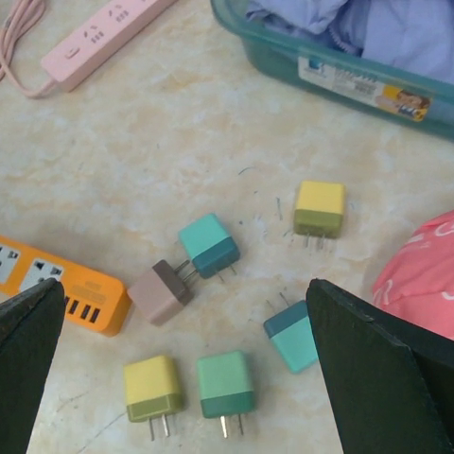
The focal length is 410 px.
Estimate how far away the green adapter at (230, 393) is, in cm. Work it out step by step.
True size ≈ 4.1 cm
Opposite edges: (200, 400), (252, 389)
Size in pixels = √((252 − 200)² + (400 − 389)²) = 53 px
Depth = focal length × true size ÷ size in pixels = 410 × 4.1 ÷ 53 = 31.7 cm
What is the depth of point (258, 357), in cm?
34.1
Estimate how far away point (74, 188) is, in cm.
45.0
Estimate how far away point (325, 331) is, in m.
0.129
